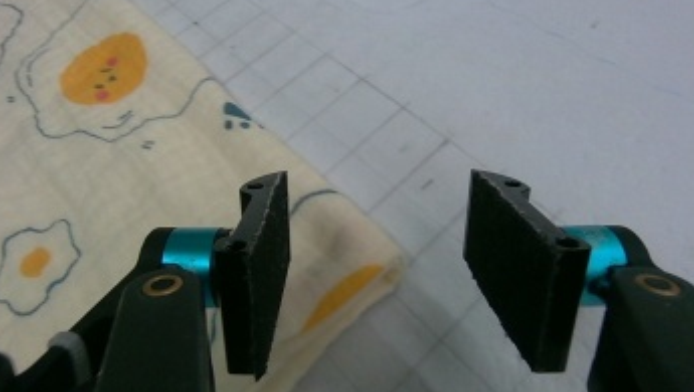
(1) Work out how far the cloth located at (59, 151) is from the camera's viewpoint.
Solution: 15.8 centimeters or so.
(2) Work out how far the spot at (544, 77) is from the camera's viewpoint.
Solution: 14.7 centimeters or so.
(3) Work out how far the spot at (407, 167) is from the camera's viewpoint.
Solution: 13.7 centimeters or so.
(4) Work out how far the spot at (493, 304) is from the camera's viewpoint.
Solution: 8.5 centimeters or so.
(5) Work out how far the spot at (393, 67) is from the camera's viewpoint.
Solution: 15.7 centimeters or so.
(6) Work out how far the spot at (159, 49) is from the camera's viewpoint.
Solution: 17.0 centimeters or so.
